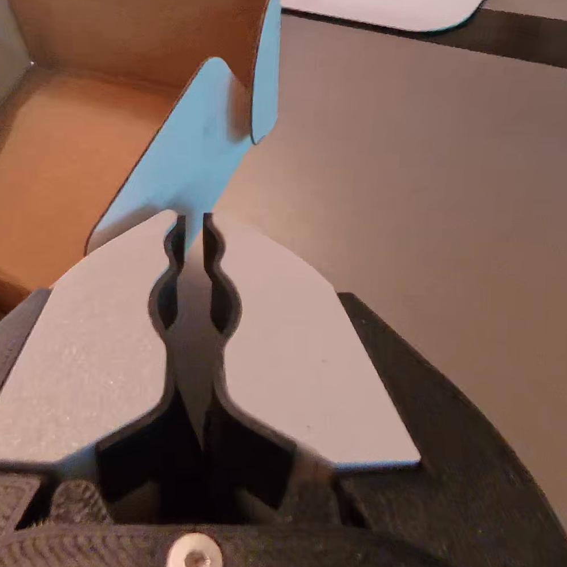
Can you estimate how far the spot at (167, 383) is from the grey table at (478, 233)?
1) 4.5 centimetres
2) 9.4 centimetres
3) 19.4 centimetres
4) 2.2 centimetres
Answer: 3) 19.4 centimetres
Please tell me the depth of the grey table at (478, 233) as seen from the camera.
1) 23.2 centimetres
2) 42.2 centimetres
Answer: 1) 23.2 centimetres
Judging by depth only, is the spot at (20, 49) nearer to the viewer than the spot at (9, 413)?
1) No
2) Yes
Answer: 1) No
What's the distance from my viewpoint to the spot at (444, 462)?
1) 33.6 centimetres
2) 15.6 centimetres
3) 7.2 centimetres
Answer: 3) 7.2 centimetres
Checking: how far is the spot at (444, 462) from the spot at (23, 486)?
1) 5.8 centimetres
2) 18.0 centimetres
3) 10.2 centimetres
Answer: 1) 5.8 centimetres
